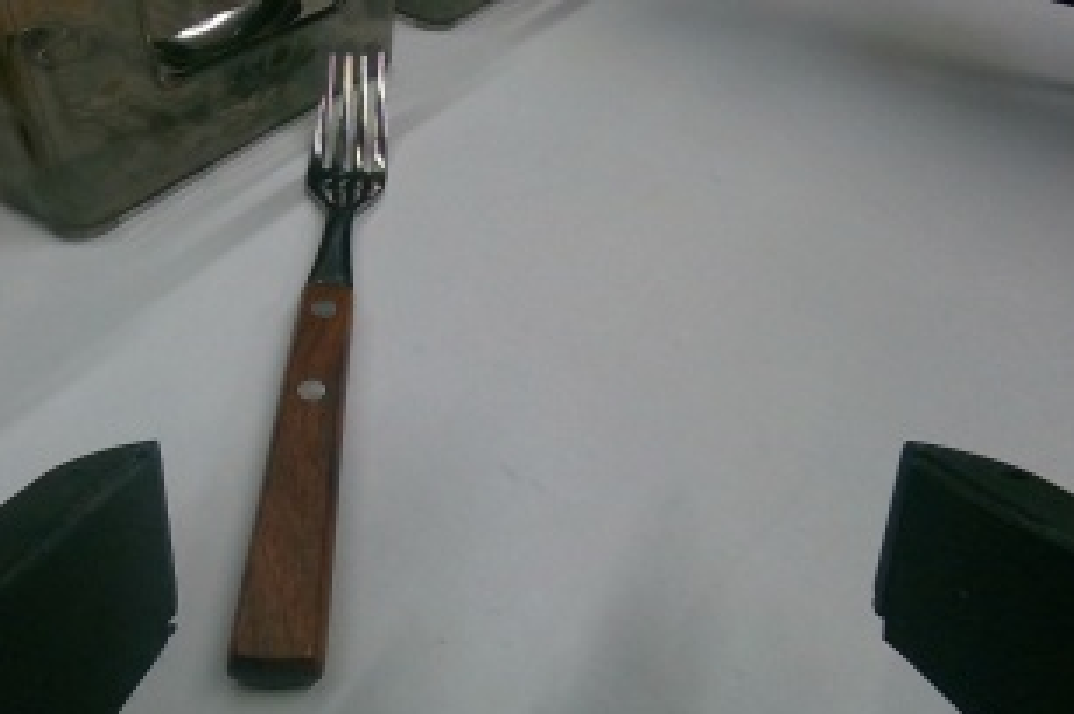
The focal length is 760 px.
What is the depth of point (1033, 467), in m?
0.19
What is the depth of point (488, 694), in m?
0.13
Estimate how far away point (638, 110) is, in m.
0.29
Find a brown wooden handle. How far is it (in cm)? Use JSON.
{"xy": [278, 649], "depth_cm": 12.6}
